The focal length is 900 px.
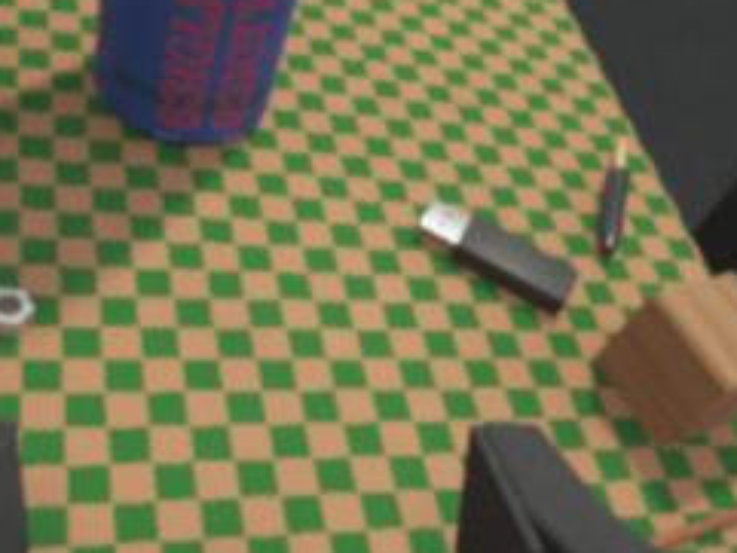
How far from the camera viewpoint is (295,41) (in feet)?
1.020

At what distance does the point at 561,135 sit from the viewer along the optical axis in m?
0.322

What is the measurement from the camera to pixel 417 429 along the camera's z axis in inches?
8.78

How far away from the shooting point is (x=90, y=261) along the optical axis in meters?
0.225

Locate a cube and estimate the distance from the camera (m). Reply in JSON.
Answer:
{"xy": [698, 358], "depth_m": 0.227}

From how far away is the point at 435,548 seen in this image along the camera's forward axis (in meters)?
0.203

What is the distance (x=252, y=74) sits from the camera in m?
0.248

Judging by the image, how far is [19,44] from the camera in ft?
0.881

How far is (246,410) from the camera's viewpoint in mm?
210

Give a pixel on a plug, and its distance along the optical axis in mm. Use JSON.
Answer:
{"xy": [499, 258], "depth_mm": 261}

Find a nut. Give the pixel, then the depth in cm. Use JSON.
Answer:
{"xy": [7, 300], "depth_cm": 20.6}
